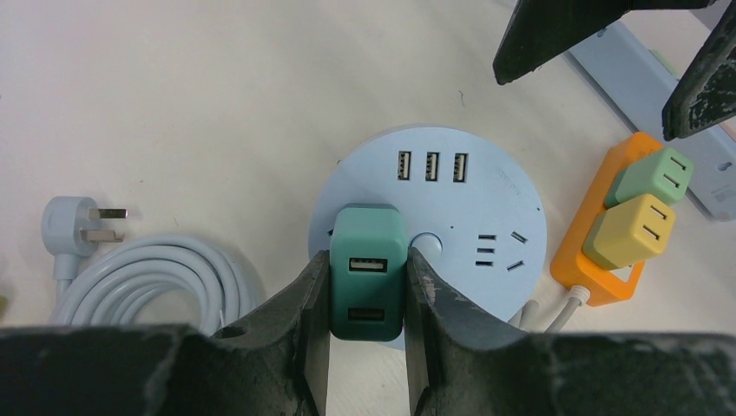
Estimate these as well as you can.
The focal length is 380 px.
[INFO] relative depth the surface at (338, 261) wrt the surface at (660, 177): -13.0 centimetres
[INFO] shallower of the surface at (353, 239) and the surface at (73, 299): the surface at (353, 239)
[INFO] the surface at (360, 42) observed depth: 34.2 centimetres
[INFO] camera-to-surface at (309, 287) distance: 10.2 centimetres
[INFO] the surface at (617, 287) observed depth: 26.6 centimetres
